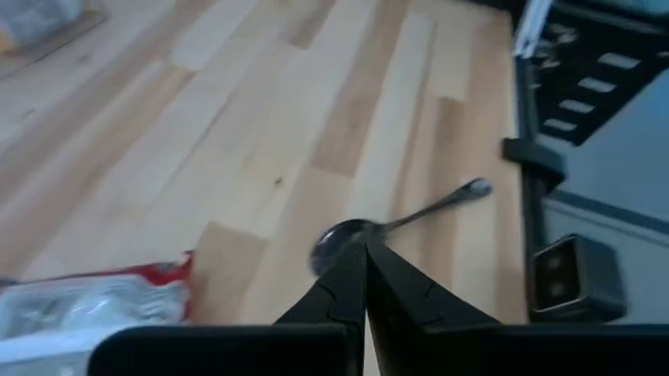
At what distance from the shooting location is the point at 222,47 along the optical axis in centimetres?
35.4

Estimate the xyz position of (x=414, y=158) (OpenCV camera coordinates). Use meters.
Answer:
(0.068, -0.029, 0.299)

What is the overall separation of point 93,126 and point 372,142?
0.767 feet

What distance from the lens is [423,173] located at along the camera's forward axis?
29.0cm

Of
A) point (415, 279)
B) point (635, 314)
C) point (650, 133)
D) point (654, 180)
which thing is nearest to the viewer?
point (415, 279)

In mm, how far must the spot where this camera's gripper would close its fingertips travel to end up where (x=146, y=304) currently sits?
126

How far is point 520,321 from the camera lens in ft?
0.745

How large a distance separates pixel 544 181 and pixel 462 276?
0.134 metres

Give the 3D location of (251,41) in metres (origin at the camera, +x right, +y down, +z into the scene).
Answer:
(-0.093, -0.163, 0.366)

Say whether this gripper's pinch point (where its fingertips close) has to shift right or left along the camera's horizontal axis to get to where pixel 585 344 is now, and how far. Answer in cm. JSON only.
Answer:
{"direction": "right", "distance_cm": 1.6}

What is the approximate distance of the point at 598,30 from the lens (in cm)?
46.3

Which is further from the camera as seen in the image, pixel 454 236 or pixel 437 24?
pixel 437 24

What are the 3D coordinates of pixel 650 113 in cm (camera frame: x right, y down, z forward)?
(168.6, -42.0, 179.9)

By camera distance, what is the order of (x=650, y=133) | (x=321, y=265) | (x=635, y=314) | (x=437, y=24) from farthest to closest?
1. (x=650, y=133)
2. (x=635, y=314)
3. (x=437, y=24)
4. (x=321, y=265)

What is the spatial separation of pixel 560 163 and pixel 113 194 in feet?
1.232

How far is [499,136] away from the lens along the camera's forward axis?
32.8 cm

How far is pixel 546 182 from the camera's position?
0.307 meters

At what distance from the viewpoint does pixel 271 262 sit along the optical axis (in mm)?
229

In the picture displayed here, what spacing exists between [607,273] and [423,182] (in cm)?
13.5

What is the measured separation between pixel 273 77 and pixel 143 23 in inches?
6.37

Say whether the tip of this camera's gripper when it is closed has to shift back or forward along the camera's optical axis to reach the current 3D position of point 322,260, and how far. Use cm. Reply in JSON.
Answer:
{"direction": "forward", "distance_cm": 12.0}

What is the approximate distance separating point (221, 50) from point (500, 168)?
0.983 ft

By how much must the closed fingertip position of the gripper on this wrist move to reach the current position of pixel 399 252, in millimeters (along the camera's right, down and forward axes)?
(35, 25, 135)

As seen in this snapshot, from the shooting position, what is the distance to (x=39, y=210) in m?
0.230

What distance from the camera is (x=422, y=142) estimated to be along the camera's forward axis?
0.311 m

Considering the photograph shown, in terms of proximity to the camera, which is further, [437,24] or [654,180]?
[654,180]

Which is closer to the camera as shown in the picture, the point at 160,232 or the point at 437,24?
the point at 160,232
